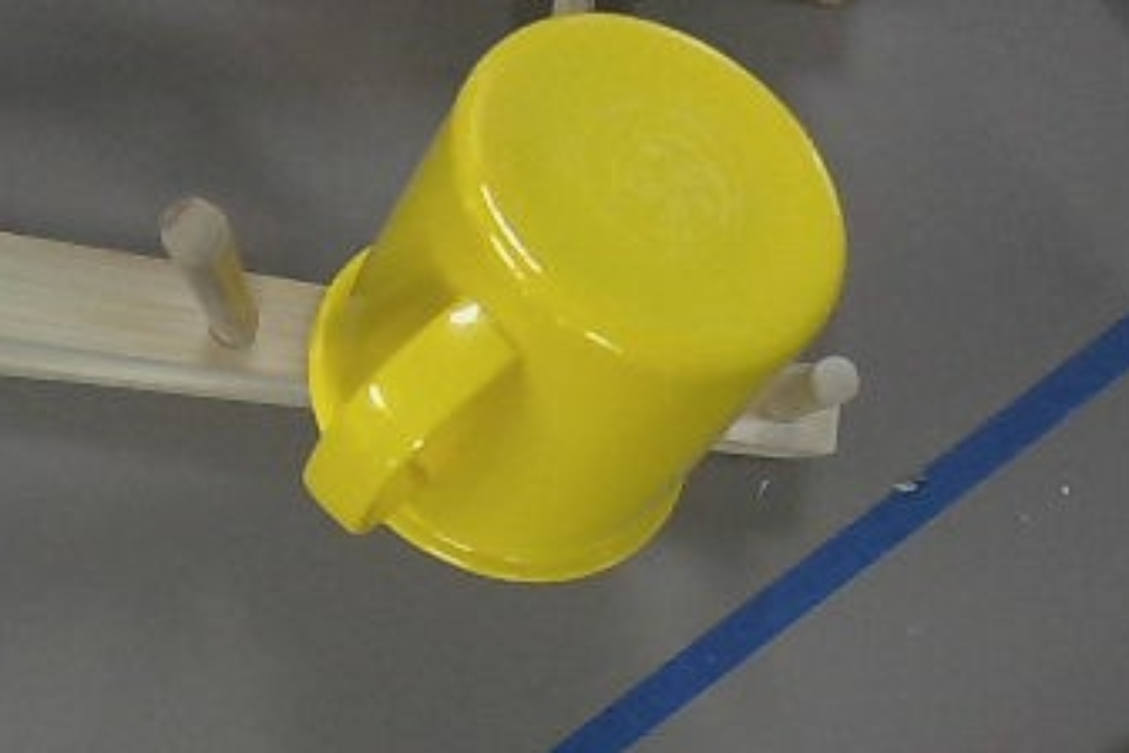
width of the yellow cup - 62mm
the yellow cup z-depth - 227mm
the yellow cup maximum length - 93mm
